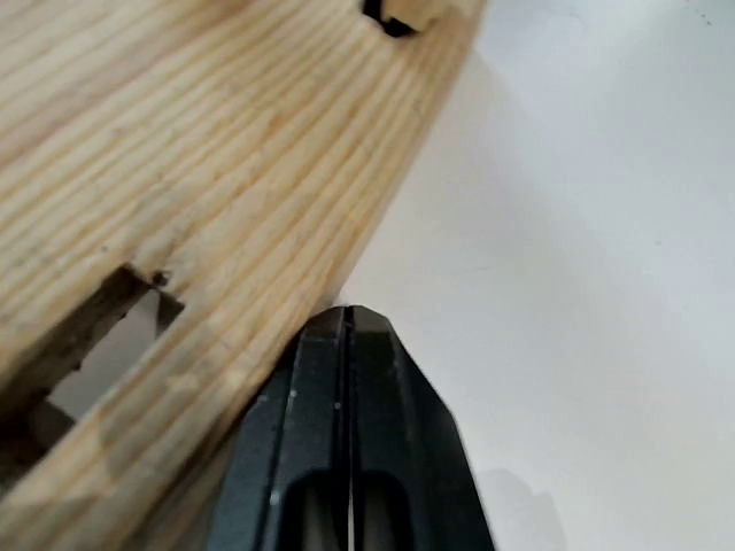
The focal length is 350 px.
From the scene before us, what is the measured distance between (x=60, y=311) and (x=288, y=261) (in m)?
0.04

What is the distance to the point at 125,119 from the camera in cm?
8.1

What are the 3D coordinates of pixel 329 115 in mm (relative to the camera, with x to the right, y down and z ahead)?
(-8, -53, 102)

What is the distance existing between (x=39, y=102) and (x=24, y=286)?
4.5 cm

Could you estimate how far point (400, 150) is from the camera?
0.360 feet

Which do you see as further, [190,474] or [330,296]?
[330,296]

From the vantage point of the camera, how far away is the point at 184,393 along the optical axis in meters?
0.07

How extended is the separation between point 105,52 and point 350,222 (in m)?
0.07

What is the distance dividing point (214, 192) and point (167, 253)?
0.02 meters

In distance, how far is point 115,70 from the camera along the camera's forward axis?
0.280 feet

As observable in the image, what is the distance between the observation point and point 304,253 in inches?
3.31

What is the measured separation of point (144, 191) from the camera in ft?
0.25

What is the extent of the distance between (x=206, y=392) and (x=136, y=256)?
3.2 cm

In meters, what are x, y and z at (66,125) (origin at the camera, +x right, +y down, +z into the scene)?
(-0.065, -0.038, 0.077)

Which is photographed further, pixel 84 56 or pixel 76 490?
pixel 84 56

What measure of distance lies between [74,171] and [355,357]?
2.81 inches

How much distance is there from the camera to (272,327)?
0.07 m

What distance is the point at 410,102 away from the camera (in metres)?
0.12

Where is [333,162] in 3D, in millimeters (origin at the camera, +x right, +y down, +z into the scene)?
(-7, -37, 96)

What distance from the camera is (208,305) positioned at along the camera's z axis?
0.233 ft

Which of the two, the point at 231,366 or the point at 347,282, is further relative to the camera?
the point at 347,282
